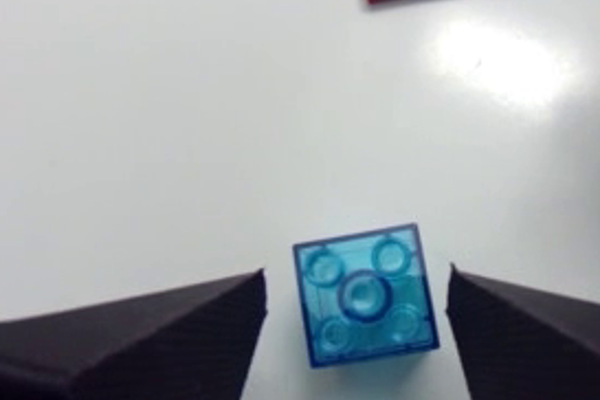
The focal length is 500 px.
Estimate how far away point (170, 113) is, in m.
0.179
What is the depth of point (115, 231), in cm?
16.7
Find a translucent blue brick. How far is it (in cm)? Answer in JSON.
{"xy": [363, 289], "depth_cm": 11.4}
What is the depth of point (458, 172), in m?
0.160
